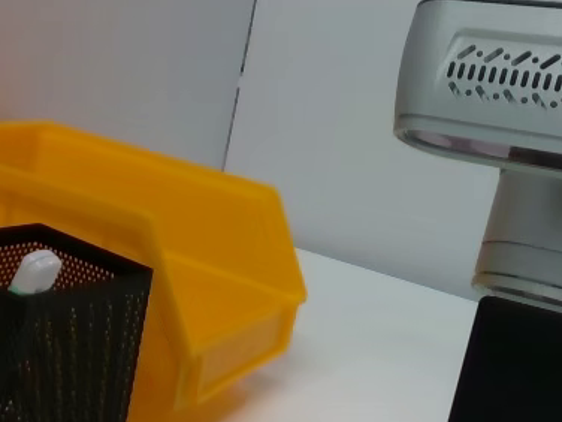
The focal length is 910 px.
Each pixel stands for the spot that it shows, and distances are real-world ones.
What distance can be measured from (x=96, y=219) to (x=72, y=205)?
16mm

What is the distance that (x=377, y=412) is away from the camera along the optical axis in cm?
57.2

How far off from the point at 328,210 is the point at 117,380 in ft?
1.862

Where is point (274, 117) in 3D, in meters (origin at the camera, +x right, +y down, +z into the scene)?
(-0.007, -0.098, 0.953)

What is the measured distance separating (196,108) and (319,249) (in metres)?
0.197

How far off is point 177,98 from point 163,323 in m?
0.430

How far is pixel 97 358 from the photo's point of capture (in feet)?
1.249

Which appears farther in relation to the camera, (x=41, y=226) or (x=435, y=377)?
(x=435, y=377)

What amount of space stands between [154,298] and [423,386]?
25.7 cm

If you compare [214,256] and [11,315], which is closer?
[11,315]

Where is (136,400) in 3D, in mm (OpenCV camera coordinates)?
(-72, 94, 466)

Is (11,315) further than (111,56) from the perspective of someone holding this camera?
No

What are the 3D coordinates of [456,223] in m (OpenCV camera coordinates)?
(0.174, 0.013, 0.898)

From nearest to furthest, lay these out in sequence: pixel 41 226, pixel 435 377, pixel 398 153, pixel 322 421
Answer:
pixel 41 226 → pixel 322 421 → pixel 435 377 → pixel 398 153

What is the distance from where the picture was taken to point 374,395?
0.598m

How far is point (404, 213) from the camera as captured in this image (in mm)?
916

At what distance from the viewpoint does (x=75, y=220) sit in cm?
46.9

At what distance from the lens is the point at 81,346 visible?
1.216 feet

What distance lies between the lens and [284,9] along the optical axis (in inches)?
36.74

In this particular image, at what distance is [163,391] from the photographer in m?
0.456

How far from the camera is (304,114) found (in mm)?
941

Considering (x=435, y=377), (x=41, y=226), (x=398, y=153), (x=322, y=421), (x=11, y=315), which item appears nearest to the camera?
(x=11, y=315)

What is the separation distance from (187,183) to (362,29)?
385 millimetres
